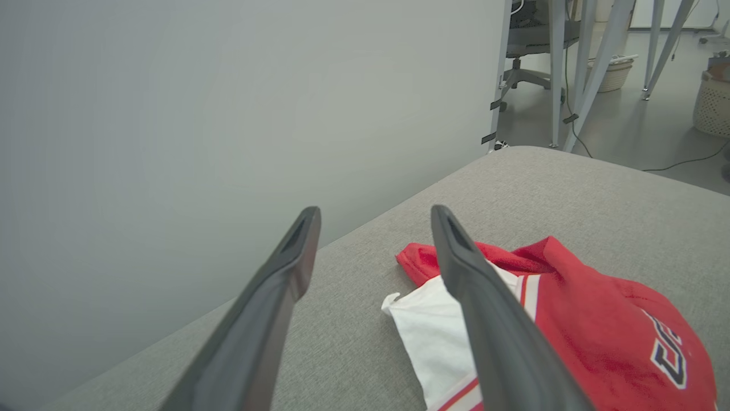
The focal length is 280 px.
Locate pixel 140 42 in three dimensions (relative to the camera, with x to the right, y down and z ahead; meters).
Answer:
(-0.258, -0.176, 0.308)

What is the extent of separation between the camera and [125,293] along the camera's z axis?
415 mm

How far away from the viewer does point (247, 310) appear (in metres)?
0.07

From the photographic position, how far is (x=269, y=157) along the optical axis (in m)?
0.44

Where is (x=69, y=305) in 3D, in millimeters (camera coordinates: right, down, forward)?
(-426, 159, 377)

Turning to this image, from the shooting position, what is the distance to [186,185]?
397mm

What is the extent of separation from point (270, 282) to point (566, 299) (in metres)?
0.24

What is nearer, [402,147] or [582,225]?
[582,225]

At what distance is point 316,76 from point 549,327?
42.0cm

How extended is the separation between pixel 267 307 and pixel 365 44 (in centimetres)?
46.6

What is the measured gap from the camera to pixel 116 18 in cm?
28.9

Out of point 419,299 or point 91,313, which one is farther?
point 91,313

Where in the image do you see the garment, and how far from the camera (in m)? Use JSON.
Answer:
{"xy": [587, 319], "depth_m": 0.194}

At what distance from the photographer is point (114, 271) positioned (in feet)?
1.29

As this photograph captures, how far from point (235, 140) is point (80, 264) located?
271mm

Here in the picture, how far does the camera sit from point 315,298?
0.28m

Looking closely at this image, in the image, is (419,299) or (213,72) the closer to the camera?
(419,299)

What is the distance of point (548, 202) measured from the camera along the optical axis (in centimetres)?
37.4
